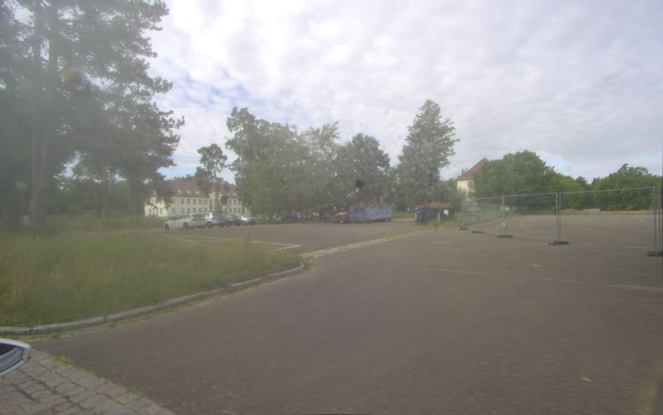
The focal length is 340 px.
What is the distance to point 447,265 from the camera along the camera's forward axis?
907 centimetres

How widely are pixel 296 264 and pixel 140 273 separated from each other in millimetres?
3880

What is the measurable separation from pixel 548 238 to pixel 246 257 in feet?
48.2

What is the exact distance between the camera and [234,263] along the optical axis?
792cm

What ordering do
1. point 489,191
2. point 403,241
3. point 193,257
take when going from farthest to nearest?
point 489,191 > point 403,241 > point 193,257

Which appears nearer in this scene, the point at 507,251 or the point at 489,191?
the point at 507,251

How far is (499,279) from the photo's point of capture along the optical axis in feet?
23.9

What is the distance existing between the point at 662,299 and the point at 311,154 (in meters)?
30.8

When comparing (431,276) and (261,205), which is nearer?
(431,276)

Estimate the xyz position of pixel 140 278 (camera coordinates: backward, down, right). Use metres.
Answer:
(-6.49, 1.18, -3.67)

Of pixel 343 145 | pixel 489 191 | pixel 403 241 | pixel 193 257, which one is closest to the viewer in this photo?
pixel 193 257

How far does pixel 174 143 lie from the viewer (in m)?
25.1

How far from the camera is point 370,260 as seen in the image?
34.2ft

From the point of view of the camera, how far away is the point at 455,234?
20.3 meters

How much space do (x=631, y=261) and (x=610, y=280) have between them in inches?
121

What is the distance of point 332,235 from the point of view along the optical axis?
63.9 ft

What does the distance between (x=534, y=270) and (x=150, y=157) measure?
67.4ft

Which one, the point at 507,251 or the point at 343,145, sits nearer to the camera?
the point at 507,251

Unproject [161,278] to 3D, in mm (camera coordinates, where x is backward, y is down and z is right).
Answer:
(-6415, 1171, -3235)

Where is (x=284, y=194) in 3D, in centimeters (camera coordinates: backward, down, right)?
(-3515, -194, -490)

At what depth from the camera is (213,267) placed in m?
7.69

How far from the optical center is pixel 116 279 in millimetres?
6032

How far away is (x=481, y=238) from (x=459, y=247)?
4.22 m
